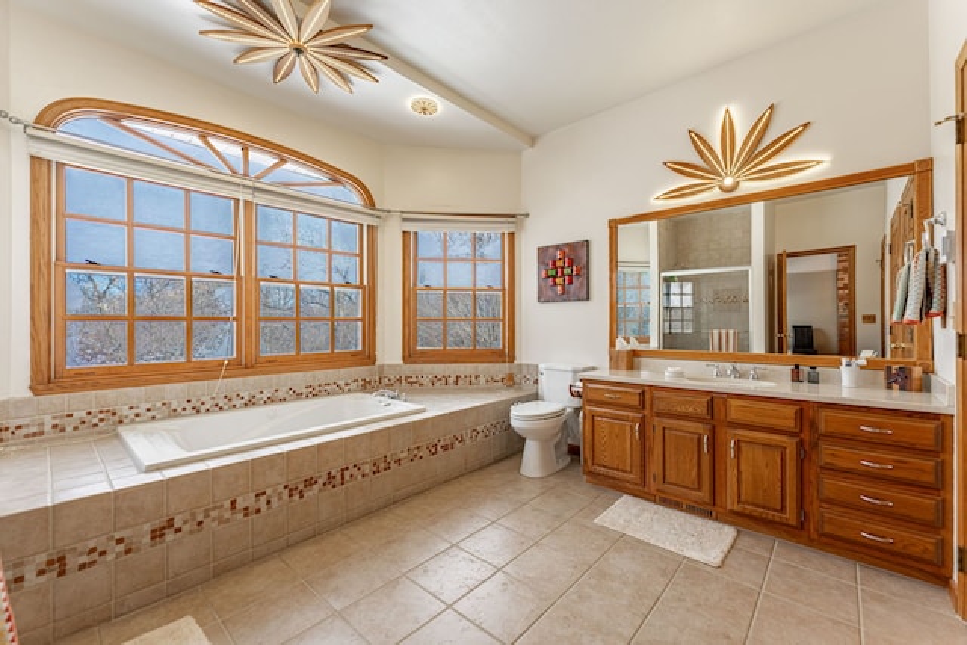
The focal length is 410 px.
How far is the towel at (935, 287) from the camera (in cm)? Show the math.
Edges: (935, 248), (933, 317)
Real span: about 29.6 cm
Span in the image = sqrt((935 - 933)^2 + (317 - 248)^2) = 69 px
Distance from the camera = focal length * real span / span in the image = 410 * 29.6 / 69 = 175.9 cm
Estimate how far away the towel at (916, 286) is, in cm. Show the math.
Edges: (923, 248), (912, 324)
Real span: about 33.6 cm
Span in the image = sqrt((923 - 912)^2 + (324 - 248)^2) = 77 px
Distance from the camera = focal length * real span / span in the image = 410 * 33.6 / 77 = 178.9 cm
